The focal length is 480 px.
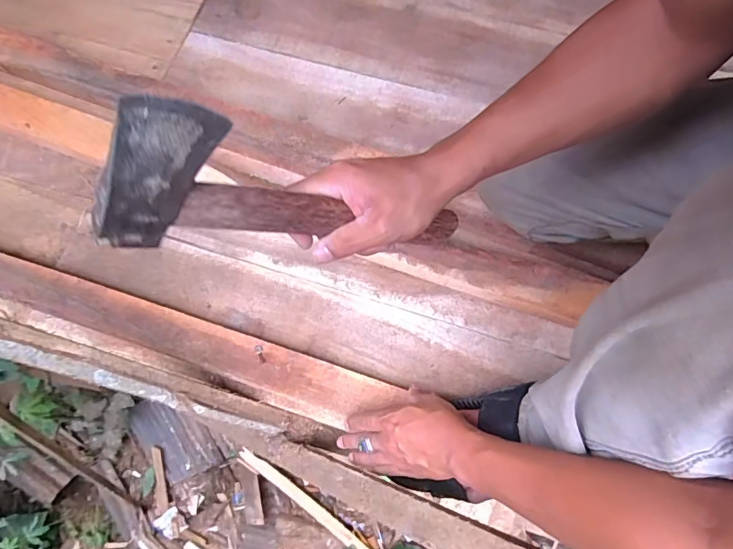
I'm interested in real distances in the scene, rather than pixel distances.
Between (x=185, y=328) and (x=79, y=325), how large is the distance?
15.7cm

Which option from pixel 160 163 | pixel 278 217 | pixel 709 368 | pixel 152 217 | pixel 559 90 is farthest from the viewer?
pixel 559 90

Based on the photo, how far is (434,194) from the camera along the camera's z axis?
0.353m

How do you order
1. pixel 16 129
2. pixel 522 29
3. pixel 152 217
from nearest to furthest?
pixel 152 217 < pixel 16 129 < pixel 522 29

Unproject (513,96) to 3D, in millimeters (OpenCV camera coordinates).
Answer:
(110, -134, 365)

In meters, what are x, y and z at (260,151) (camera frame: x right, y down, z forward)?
(-0.157, -0.182, 0.714)

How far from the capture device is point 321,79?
2.584ft

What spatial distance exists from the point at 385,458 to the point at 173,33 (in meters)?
0.761

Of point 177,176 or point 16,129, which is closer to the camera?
point 177,176

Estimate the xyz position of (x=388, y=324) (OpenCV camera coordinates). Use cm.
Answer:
(3.0, 6.8, 65.7)

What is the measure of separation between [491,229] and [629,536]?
448mm

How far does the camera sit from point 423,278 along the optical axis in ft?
2.235

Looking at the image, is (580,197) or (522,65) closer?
(580,197)

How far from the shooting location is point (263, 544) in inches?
97.06

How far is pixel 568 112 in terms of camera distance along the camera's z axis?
368mm

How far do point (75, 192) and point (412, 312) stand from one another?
1.756ft

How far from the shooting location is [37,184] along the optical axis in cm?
73.6

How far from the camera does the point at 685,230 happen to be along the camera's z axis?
20.9 cm

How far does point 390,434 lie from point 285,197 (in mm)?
293

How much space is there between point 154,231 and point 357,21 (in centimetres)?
69.2

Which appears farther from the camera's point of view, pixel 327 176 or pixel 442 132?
pixel 442 132

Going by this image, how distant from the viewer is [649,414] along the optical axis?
247 mm

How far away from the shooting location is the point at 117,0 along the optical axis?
2.722 ft
